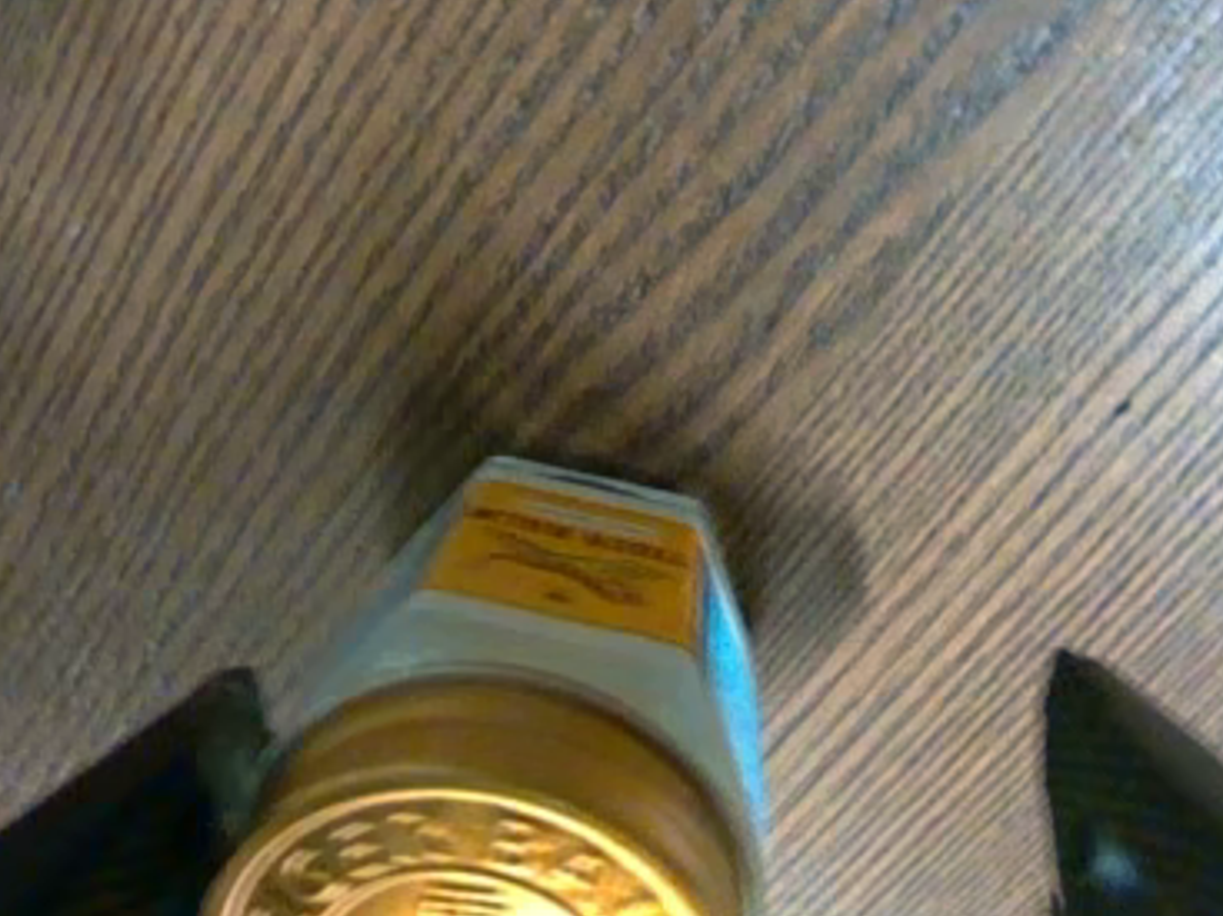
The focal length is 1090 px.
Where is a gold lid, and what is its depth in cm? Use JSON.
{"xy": [484, 814], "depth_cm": 7.0}
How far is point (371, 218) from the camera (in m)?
0.114
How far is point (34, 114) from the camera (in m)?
0.114
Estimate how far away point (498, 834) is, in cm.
7.0
